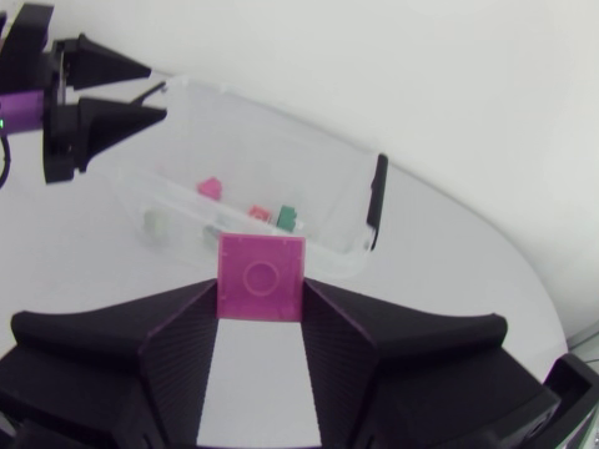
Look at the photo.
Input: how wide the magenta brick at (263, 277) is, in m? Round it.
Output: About 0.03 meters, judging by the image.
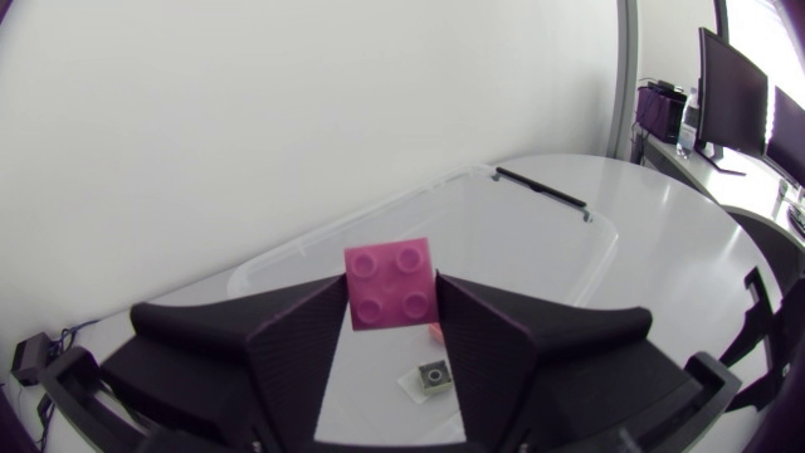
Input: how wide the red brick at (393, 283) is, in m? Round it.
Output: About 0.03 meters, judging by the image.
